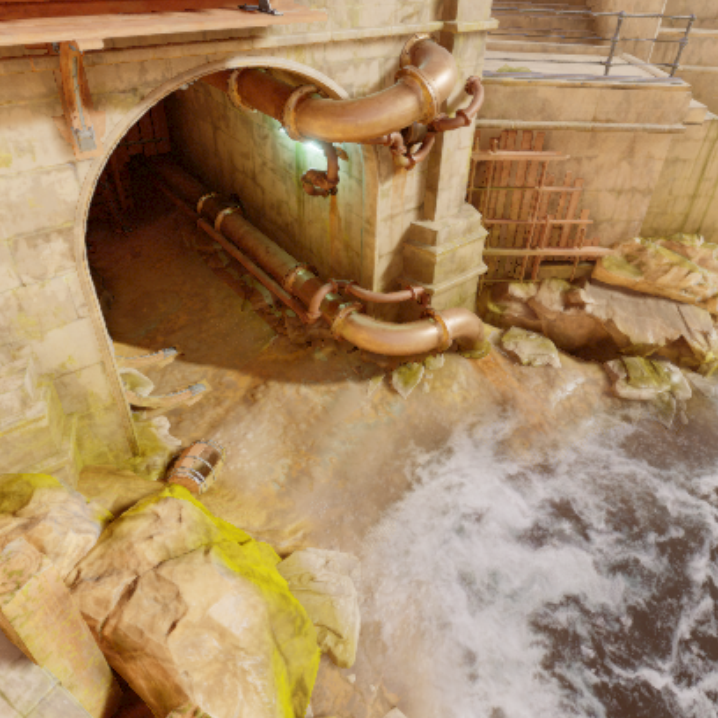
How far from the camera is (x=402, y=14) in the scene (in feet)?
21.7

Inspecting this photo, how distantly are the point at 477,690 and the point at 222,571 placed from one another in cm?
316

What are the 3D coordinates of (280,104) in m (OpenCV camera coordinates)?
(-1.01, -3.33, 7.01)

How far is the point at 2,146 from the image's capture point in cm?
502

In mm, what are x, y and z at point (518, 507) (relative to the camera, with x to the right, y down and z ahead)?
(2409, 2159, 8690)

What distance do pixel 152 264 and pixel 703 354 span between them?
11.2 m

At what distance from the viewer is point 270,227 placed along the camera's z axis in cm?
1155

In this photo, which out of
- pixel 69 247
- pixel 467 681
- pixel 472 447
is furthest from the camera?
pixel 472 447

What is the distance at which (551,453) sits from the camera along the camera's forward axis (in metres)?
9.15

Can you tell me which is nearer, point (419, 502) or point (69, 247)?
point (69, 247)

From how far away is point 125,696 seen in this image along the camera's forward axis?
6.17 metres

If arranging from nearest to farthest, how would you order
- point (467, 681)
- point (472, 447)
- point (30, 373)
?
point (30, 373), point (467, 681), point (472, 447)

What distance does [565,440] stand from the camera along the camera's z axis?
9330 millimetres

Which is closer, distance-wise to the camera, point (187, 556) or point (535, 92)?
point (187, 556)

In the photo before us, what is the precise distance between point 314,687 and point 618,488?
5.34 metres

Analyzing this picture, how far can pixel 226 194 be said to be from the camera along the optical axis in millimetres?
12717

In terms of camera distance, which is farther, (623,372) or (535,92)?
(623,372)

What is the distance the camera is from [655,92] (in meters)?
8.47

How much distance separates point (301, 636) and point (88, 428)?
140 inches

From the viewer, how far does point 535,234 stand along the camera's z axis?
10157 mm

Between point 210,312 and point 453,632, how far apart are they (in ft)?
22.8

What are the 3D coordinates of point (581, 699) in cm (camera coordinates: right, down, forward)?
(265, 393, 710)

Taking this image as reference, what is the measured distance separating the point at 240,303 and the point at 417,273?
378cm
